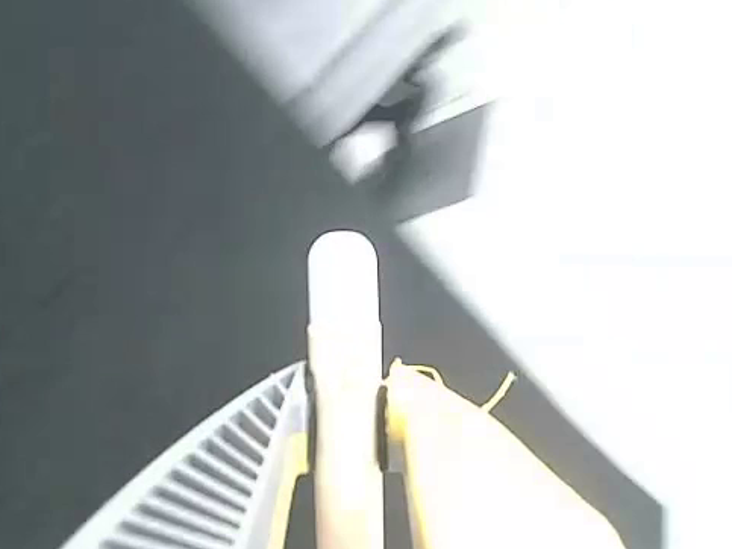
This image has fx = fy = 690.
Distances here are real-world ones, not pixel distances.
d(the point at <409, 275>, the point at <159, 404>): 20.0cm
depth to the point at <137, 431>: 29.1cm
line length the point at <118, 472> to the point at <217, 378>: 5.9cm
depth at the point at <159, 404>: 30.0cm
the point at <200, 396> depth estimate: 31.6cm
